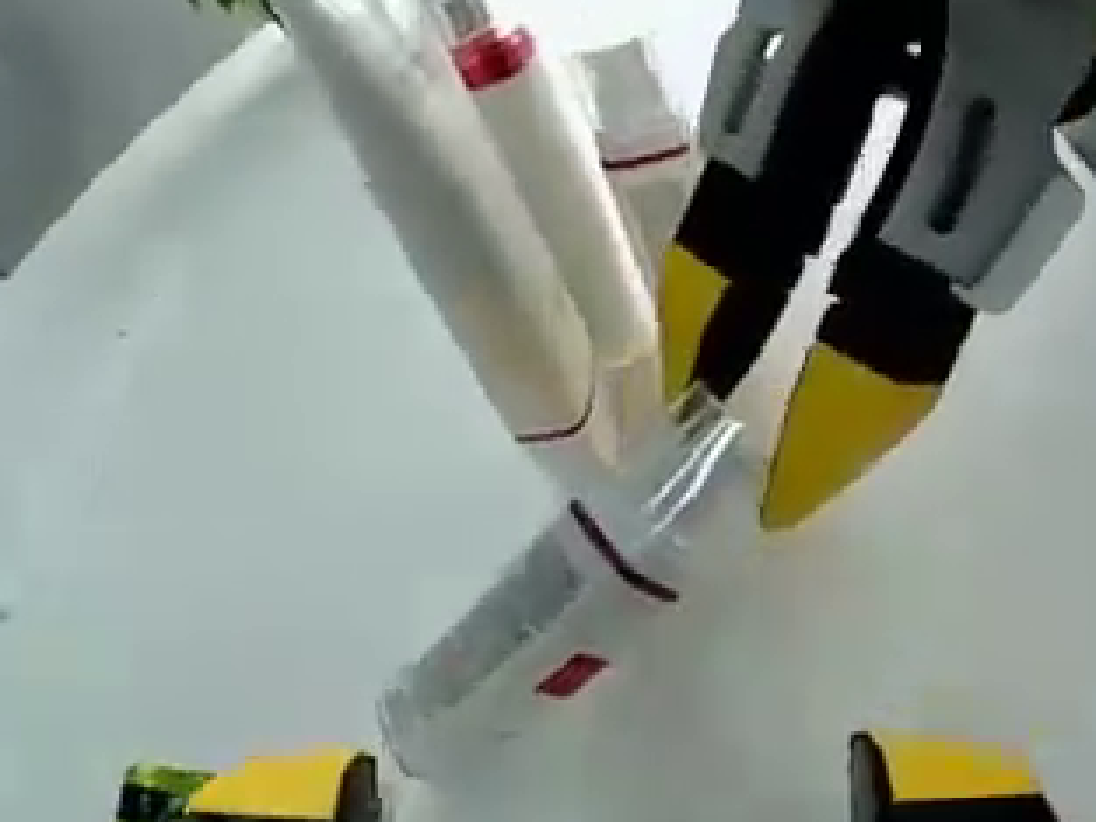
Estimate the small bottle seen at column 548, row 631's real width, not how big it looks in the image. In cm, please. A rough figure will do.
3
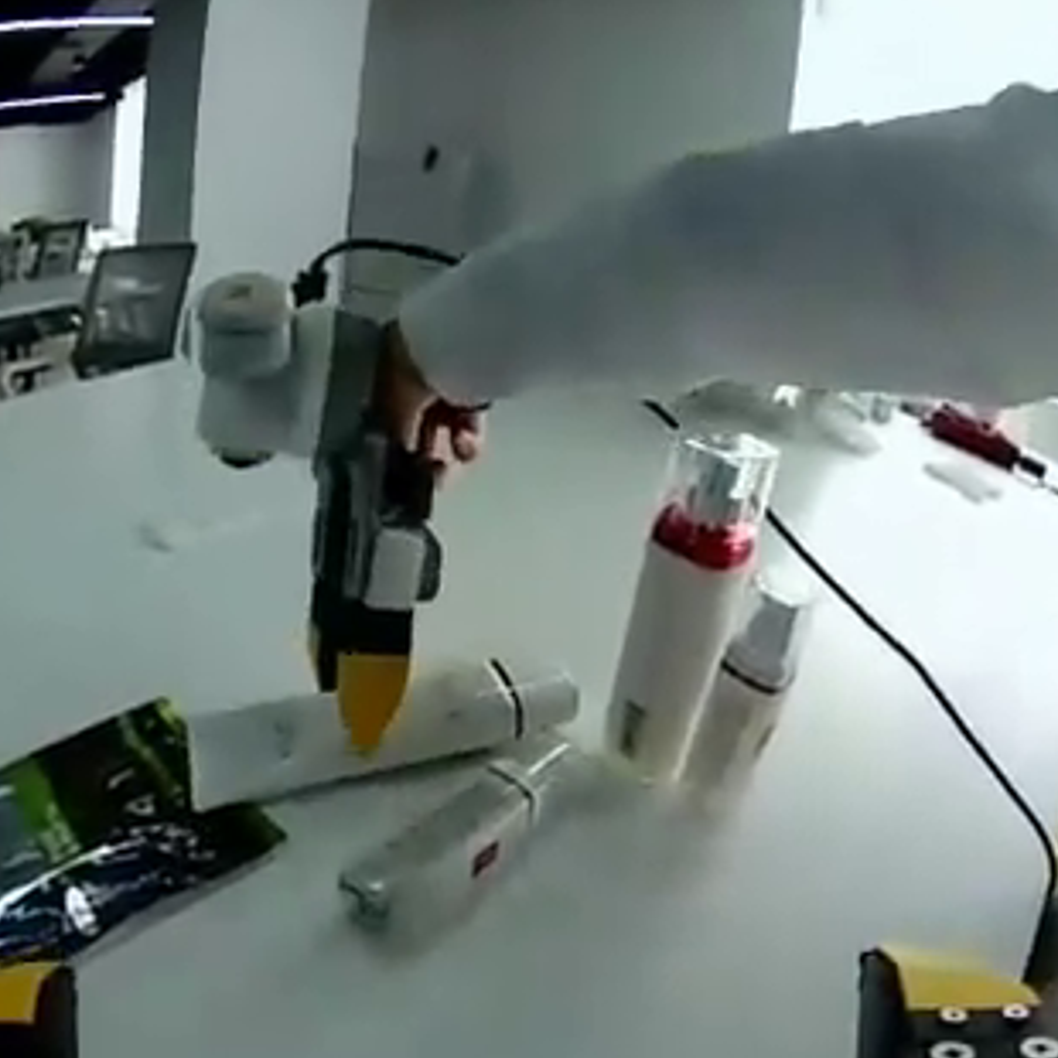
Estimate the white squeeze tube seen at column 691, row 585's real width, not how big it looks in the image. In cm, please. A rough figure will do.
4
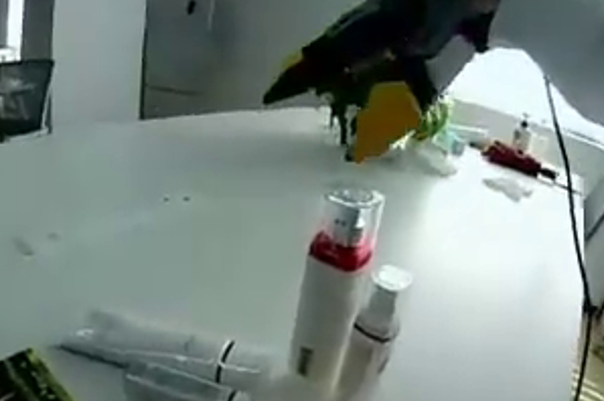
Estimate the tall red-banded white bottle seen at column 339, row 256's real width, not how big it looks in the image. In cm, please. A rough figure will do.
4
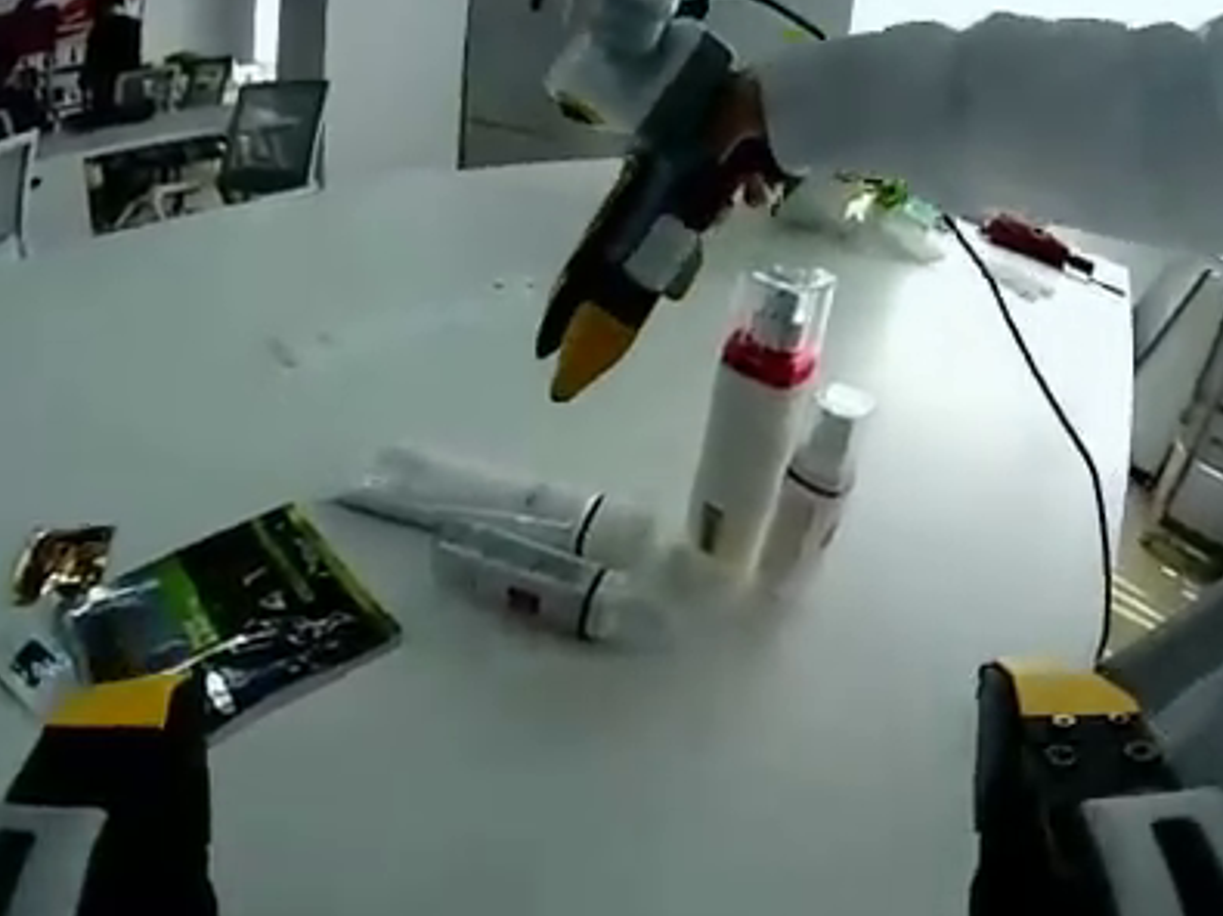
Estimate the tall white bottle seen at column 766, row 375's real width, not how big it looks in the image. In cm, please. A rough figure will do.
4
